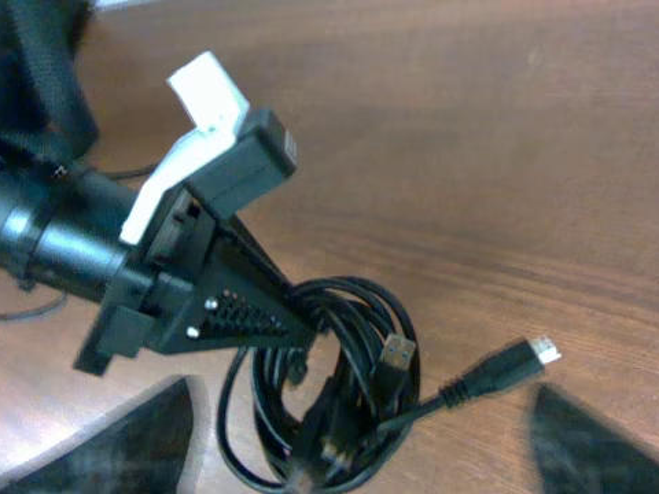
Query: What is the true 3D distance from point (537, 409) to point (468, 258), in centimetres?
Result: ~25.4 cm
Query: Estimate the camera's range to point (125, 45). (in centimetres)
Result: ~81.1 cm
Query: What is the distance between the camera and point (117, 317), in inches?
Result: ~7.3 in
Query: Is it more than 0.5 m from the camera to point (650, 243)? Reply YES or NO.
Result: NO
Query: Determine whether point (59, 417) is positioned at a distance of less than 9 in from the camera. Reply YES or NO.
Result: NO
